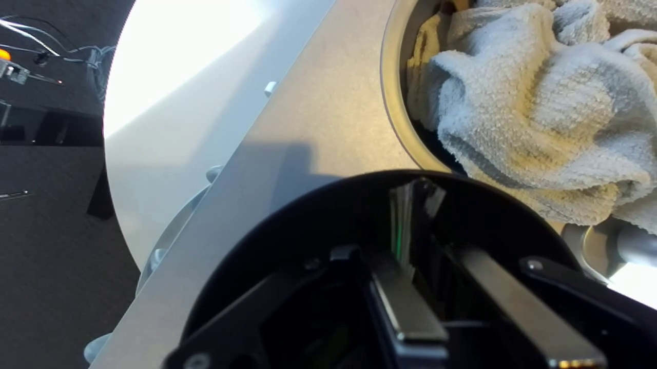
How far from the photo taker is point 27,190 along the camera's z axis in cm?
132.5

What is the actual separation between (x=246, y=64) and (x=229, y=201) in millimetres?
482

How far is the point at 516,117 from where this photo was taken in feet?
0.619

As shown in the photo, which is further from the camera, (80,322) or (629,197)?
(80,322)

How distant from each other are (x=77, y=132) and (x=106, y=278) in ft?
2.255

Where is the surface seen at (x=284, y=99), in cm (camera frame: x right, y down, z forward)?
(-2.7, -5.0, 21.8)

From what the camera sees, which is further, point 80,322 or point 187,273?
point 80,322

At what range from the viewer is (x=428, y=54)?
0.258 metres

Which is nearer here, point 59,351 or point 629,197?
point 629,197

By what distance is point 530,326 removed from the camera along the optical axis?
0.083 metres

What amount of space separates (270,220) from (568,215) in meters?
0.178

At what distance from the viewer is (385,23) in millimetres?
220

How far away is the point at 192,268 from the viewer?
22.1 centimetres

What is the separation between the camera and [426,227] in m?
0.151

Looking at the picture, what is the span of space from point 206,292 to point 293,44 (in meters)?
0.587

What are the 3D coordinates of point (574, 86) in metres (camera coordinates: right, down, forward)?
(0.122, -0.050, 0.189)

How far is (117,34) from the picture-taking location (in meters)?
1.258
